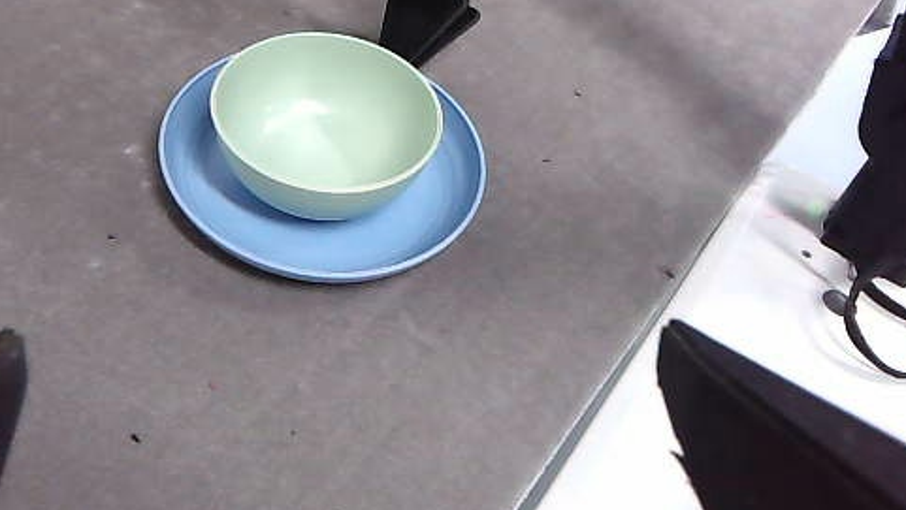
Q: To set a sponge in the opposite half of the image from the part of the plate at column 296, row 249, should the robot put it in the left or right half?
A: right
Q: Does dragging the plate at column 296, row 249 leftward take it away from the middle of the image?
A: yes
